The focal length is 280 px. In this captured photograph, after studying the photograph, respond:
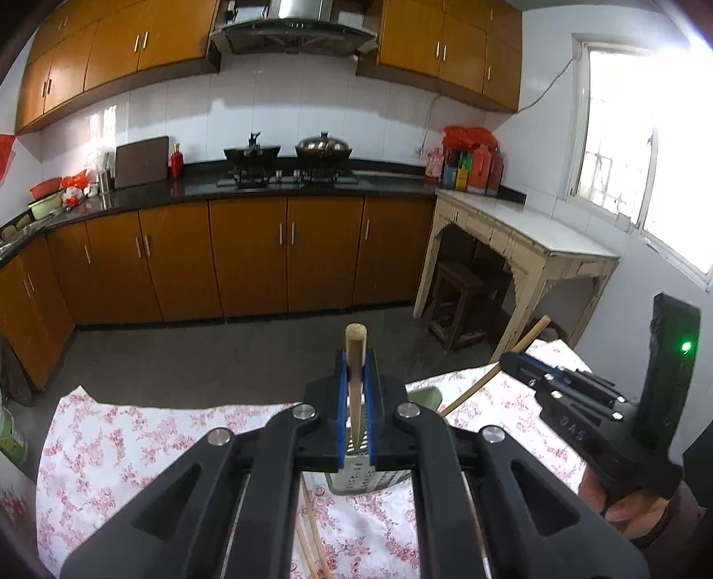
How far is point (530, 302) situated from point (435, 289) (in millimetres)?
651

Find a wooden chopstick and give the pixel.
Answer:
(355,344)

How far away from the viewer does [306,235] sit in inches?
52.61

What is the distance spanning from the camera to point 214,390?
1057 mm

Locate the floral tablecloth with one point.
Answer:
(133, 451)

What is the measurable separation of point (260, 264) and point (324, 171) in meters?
0.622

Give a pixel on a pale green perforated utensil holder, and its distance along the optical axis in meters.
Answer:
(356, 480), 0.260 meters

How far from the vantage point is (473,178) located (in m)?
1.682

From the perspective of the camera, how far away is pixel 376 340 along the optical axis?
1500 mm

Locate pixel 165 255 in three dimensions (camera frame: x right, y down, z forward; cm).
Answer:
(-95.7, -17.0, 113.5)

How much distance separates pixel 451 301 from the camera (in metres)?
1.688

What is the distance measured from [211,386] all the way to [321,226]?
93.3cm

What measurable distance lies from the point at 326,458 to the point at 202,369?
53.34 inches

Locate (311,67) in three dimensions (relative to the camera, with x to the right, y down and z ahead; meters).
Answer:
(-0.283, -1.417, 1.314)

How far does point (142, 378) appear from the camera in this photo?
0.998 m

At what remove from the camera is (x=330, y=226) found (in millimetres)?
1348

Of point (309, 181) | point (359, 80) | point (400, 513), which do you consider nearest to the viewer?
point (400, 513)

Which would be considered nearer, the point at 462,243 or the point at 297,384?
the point at 297,384

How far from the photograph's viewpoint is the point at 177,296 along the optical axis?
1.270 metres

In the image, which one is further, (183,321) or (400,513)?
(183,321)
